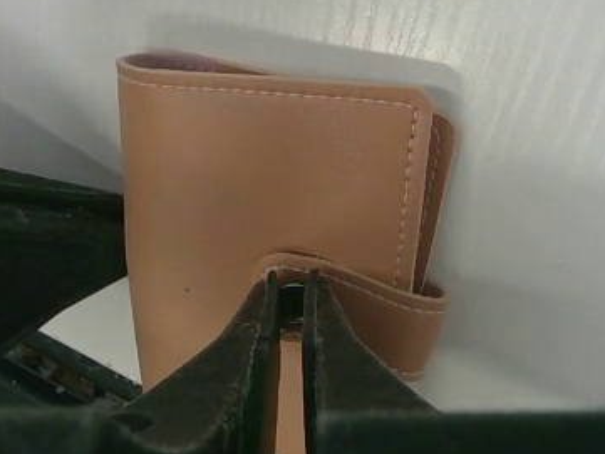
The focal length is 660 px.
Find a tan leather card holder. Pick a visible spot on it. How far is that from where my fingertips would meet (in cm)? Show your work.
Where the fingertips would meet: at (294, 296), depth ≈ 14.9 cm
Tan leather card holder: at (255, 171), depth ≈ 14.3 cm
Ahead = object depth − fingertip depth = 14.3 − 14.9 = -0.6 cm
Right of the fingertips ≈ -0.8 cm
Down from the fingertips ≈ -2.8 cm
Straight-line distance = √(ahead² + right² + down²) = √((-0.6)² + (-0.8)² + (-2.8)²) = 3.0 cm
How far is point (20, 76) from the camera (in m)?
0.181
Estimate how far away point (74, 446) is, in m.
0.036
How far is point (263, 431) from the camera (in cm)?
10.3
